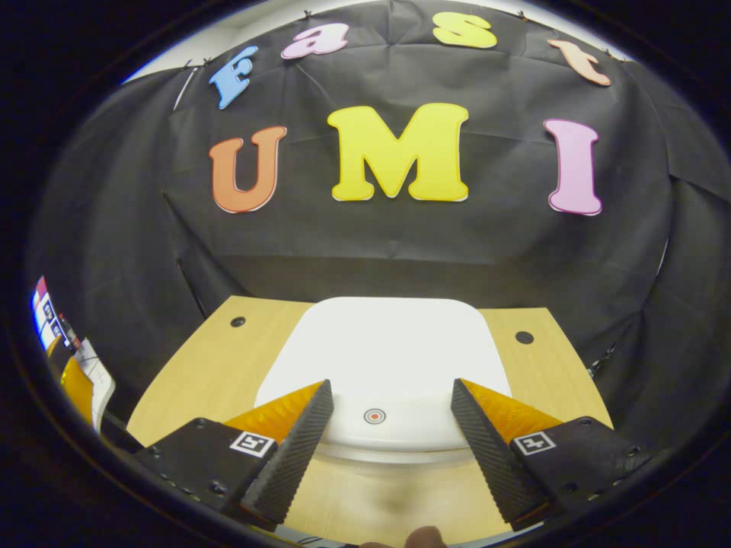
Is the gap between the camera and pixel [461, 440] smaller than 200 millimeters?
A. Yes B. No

A.

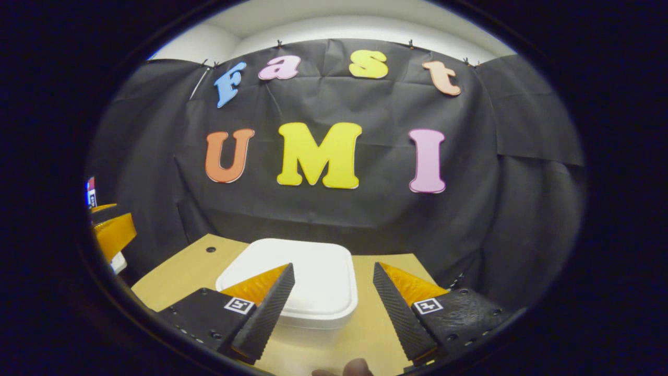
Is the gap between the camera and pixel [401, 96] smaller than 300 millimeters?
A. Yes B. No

B.

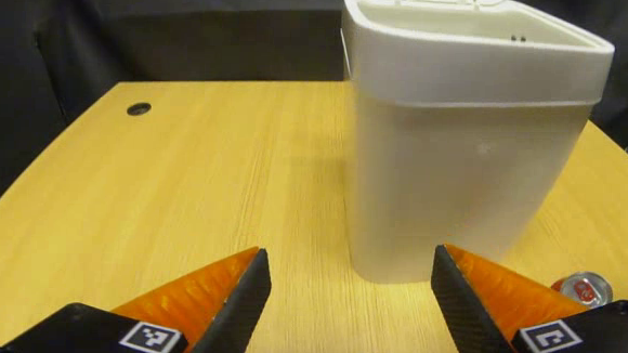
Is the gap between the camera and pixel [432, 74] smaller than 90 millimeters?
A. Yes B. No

B.

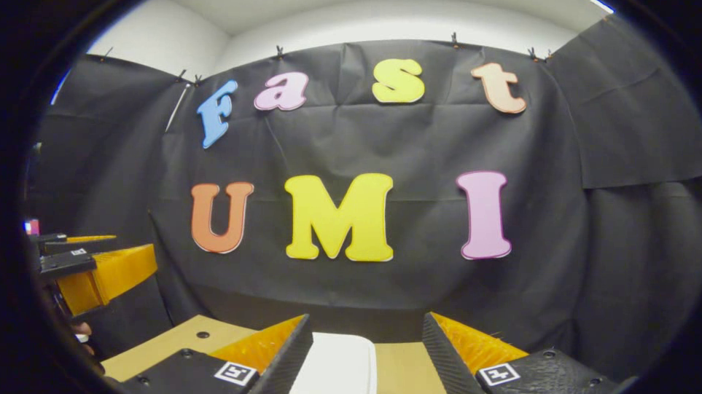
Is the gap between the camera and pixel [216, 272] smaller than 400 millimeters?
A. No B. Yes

A.

